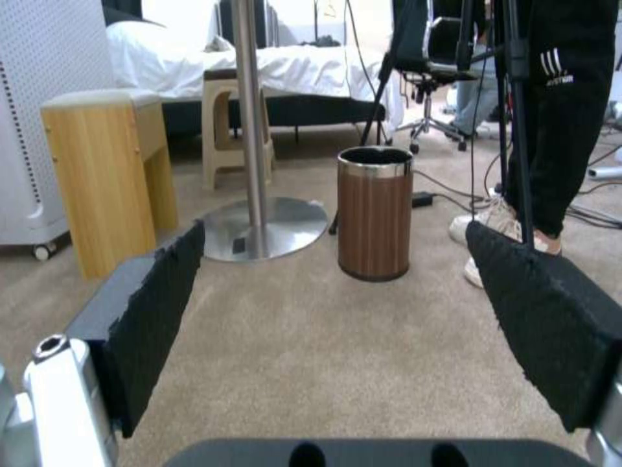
Give me the range from the camera to pixel (372, 410). (Unit: centimeters) Leave out the unit. 57.4
